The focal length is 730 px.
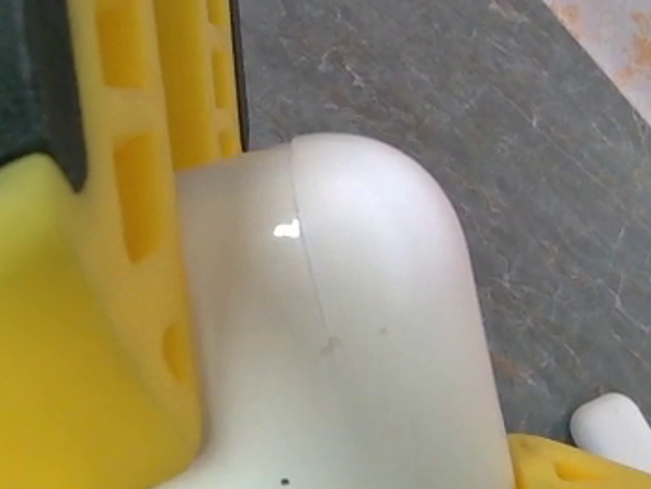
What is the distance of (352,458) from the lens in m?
0.070

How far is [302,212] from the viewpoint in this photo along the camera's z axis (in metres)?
0.069

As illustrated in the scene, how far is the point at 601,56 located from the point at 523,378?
1.049ft

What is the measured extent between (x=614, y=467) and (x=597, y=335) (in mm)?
398

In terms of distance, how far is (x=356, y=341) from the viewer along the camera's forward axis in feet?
0.225

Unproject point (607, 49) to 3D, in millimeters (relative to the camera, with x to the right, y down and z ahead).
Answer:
(236, -164, 597)

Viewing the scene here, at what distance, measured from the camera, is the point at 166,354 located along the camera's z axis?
63 mm

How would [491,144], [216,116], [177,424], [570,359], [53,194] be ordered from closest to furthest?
[53,194] < [177,424] < [216,116] < [570,359] < [491,144]

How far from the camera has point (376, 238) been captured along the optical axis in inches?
2.70

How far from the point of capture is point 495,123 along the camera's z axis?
1.693 ft

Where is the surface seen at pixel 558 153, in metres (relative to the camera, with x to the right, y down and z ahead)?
(0.168, -0.066, 0.520)

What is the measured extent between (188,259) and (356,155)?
0.77 inches

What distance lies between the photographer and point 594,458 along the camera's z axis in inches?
3.28

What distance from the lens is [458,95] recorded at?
519 millimetres

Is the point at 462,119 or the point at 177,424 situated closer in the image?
the point at 177,424

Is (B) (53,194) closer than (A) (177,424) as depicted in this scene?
Yes

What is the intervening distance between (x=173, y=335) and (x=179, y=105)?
0.034 metres

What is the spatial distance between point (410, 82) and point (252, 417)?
46.5cm

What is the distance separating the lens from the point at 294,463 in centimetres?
6.9

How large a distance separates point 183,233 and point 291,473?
0.081ft

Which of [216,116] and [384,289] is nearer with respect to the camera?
[384,289]

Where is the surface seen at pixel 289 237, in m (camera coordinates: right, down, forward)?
(-0.003, -0.001, 0.068)

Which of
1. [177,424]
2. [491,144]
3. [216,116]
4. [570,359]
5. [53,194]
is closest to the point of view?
[53,194]
